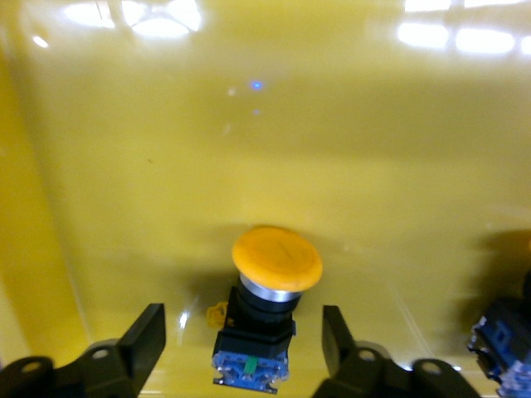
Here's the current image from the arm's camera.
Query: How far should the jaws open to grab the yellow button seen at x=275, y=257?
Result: About 1.5 inches, judging by the image.
